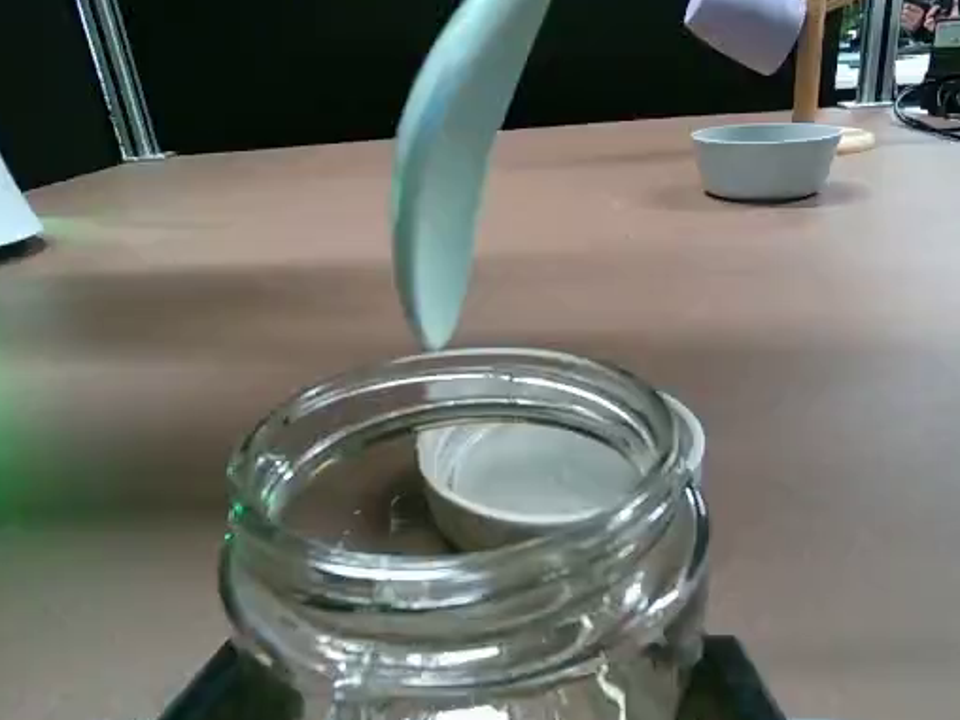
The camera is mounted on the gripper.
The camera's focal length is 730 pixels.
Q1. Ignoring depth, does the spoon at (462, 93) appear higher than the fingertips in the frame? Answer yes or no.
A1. yes

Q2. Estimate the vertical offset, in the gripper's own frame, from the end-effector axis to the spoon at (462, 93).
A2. up: 12.3cm

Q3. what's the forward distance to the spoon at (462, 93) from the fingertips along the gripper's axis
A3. about 3.5cm

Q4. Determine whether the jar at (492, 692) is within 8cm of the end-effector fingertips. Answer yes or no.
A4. yes

